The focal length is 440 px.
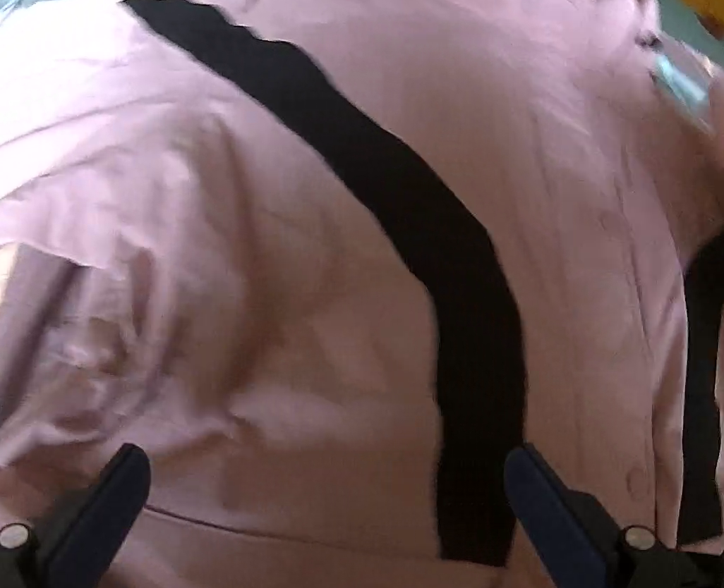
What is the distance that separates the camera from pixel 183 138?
18.2cm

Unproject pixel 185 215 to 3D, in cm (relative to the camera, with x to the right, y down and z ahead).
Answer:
(-7.1, -3.3, 16.4)

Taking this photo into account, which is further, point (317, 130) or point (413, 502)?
point (317, 130)

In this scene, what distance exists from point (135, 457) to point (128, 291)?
8.0 cm

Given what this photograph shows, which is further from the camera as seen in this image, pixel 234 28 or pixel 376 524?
pixel 234 28

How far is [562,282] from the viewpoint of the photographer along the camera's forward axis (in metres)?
0.221

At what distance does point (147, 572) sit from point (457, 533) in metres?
0.113

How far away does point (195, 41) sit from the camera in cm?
22.9

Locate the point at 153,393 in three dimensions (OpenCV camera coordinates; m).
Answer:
(-0.071, 0.034, 0.133)

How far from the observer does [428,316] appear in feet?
0.630

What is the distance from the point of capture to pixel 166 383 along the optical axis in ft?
0.449

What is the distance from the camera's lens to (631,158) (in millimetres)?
292

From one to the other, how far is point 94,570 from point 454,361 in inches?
6.17

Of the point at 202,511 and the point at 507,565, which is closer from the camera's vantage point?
the point at 202,511

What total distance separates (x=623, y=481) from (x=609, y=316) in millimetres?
92

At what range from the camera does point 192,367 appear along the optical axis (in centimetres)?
14.3

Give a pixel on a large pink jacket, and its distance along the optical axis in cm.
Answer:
(253,226), 17.8 cm

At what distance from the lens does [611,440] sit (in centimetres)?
18.8
